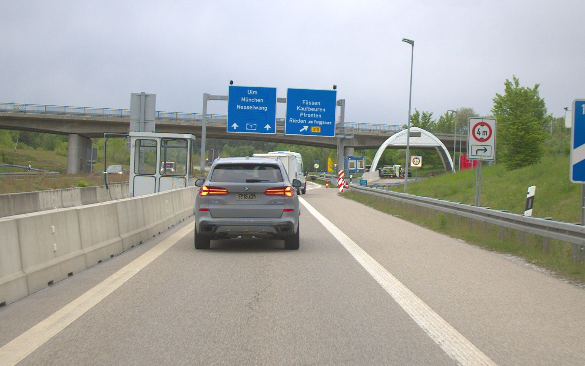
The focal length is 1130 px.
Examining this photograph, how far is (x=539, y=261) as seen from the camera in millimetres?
19172

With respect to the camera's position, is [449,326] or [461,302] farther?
[461,302]

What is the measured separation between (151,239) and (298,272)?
21.9 feet

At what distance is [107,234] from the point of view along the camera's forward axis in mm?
18160

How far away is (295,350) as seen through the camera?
9.54 meters

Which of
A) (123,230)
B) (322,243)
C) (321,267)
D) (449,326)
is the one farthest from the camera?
(322,243)

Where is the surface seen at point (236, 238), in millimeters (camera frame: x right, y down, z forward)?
(-1031, 1007, 20787)

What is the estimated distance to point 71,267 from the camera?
15.2 meters

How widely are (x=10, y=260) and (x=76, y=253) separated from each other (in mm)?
3191

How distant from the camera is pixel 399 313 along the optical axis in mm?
12157

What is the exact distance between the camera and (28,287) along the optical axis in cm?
1290

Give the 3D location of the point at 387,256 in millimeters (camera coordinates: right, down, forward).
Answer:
(1674, 1287, 19914)

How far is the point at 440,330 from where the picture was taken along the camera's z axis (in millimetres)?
10912

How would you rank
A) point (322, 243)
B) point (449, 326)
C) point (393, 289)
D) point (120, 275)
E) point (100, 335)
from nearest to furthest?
point (100, 335) → point (449, 326) → point (393, 289) → point (120, 275) → point (322, 243)

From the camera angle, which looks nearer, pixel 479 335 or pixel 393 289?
pixel 479 335

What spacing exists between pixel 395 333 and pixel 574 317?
7.72ft

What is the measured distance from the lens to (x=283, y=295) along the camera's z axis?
13.6m

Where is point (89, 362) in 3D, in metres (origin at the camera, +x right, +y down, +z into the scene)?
(-1.60, 1.40, 8.88)

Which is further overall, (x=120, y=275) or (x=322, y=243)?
(x=322, y=243)

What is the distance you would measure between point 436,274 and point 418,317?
4.81 m

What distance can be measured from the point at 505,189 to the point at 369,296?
3673 cm

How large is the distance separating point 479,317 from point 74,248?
6243 mm

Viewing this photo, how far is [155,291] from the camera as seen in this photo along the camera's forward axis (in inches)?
549
